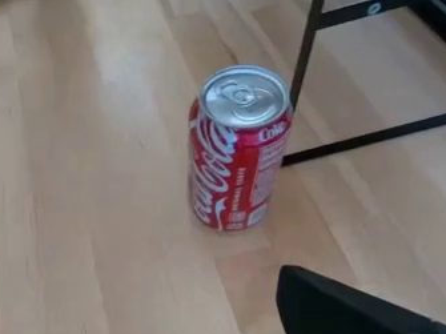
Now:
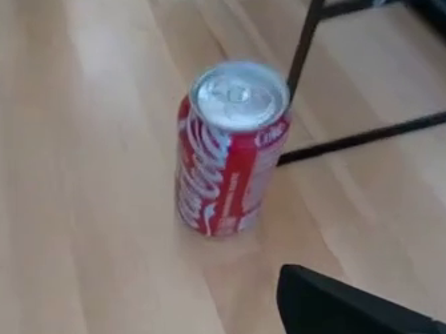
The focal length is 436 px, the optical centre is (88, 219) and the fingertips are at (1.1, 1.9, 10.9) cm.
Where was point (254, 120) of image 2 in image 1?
[258, 118]
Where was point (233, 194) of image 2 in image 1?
[241, 189]
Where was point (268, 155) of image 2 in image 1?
[272, 150]
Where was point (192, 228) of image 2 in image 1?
[204, 223]
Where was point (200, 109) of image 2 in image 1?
[208, 110]
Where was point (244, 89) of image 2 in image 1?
[248, 91]
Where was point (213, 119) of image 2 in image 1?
[220, 117]
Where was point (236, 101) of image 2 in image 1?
[241, 102]
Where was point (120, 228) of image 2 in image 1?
[137, 223]
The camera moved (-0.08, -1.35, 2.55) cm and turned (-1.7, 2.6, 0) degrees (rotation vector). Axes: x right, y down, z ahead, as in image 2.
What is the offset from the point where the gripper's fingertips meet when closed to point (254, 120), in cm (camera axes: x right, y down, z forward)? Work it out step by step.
Same point in image 1: (258, 118)
Lens distortion: small
With the camera's turn undone = (258, 118) rotated by (1.7, -2.6, 0) degrees = (237, 106)
Shift in x = 237 - 254 = -17 px
Pixels from centre = 237 - 88 = 149 px
Depth = (focal length * move right - pixels from centre * move ahead) / shift = (436 * (-0.08) - 149 * 2.55) / (-17) = (-34.88 - 379.95) / (-17) = -414.83 / (-17) = 24.4 cm
Right of the camera = (x - centre x) * depth / focal length = (254 - 88) * 24.4 / 436 = 9.3 cm
Down from the camera = (y - centre y) * depth / focal length = (120 - 219) * 24.4 / 436 = -5.5 cm
Offset = (right, down, depth) - fingertips = (9.3, -5.5, 24.4) - (1.1, 1.9, 10.9) = (8.2, -7.4, 13.5) cm
Between the fingers? no
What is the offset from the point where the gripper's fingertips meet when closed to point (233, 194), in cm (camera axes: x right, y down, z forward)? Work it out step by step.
Same point in image 1: (241, 189)
Lens distortion: small
With the camera's turn undone = (241, 189) rotated by (1.7, -2.6, 0) degrees = (219, 177)
Shift in y = 177 - 194 = -17 px
Pixels from centre = 177 - 219 = -42 px
Depth = (focal length * move down - pixels from centre * move ahead) / shift = (436 * (-1.35) - (-42) * 2.55) / (-17) = (-588.6 - (-107.1)) / (-17) = -481.5 / (-17) = 28.3 cm
Right of the camera = (x - centre x) * depth / focal length = (233 - 88) * 28.3 / 436 = 9.4 cm
Down from the camera = (y - centre y) * depth / focal length = (194 - 219) * 28.3 / 436 = -1.6 cm
Offset = (right, down, depth) - fingertips = (9.4, -1.6, 28.3) - (1.1, 1.9, 10.9) = (8.3, -3.5, 17.4) cm
Between the fingers? no
